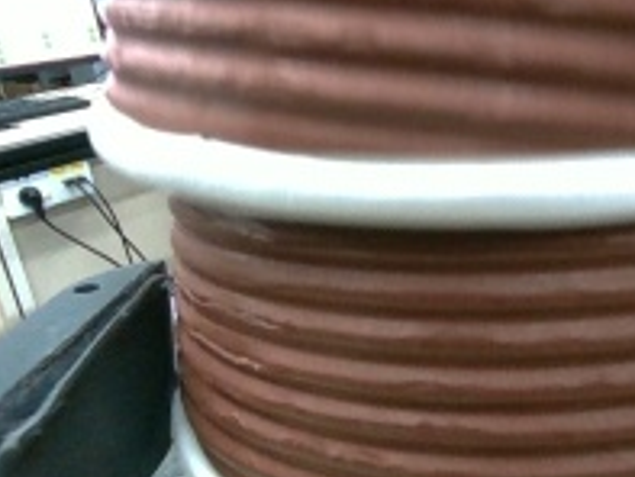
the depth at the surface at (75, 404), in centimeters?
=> The depth is 7.4 cm.
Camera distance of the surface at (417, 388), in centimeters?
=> 4.8 cm or so.
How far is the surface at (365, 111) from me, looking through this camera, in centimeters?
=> 4.9 cm or so.
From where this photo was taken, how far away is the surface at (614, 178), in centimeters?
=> That's 4.1 cm.
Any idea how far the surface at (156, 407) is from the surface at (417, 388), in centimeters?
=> ~5.0 cm
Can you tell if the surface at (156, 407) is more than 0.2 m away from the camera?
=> no
